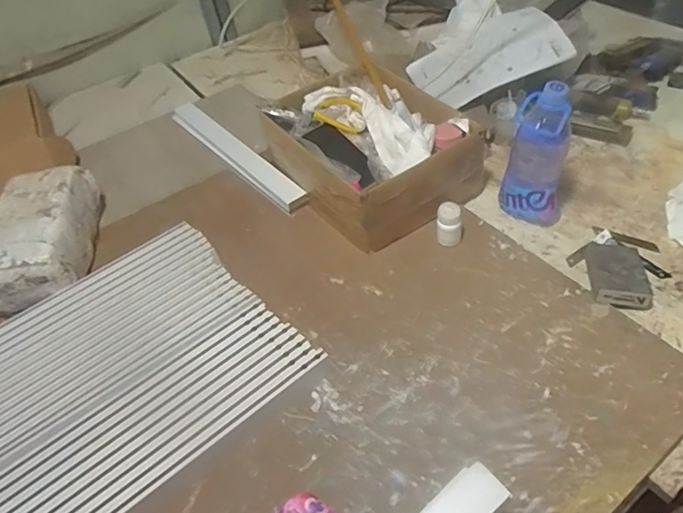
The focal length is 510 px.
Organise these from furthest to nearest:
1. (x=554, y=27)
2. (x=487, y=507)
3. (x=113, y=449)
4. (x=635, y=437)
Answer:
(x=554, y=27) → (x=113, y=449) → (x=635, y=437) → (x=487, y=507)

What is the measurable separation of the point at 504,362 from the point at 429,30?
974mm

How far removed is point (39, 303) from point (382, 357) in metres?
0.525

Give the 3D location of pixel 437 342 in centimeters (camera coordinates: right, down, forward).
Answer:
(12.9, 11.6, 68.0)

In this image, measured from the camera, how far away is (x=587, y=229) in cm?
80.2

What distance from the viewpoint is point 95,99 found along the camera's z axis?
140.7cm

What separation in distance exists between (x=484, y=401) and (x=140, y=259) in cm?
56.0

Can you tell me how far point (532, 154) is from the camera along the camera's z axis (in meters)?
0.732

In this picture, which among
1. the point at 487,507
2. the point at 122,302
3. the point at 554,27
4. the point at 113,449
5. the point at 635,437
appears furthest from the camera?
the point at 554,27

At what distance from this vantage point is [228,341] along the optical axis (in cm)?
68.5

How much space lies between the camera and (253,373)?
25.51 inches

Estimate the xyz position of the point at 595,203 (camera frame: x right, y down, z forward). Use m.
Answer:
(0.431, -0.090, 0.839)

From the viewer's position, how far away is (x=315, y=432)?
0.620 meters

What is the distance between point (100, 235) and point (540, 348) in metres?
0.761

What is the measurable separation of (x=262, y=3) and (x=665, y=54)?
103.2cm

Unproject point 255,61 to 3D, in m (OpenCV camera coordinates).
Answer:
(-0.247, -0.563, 1.508)

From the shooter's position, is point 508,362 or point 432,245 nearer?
point 508,362

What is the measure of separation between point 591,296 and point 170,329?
580mm

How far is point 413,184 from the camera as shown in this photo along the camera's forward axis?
76.8 centimetres

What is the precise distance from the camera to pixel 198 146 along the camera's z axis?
3.640 ft

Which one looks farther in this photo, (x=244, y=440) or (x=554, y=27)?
(x=554, y=27)

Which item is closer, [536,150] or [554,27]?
[536,150]

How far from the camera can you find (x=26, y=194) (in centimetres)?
87.5
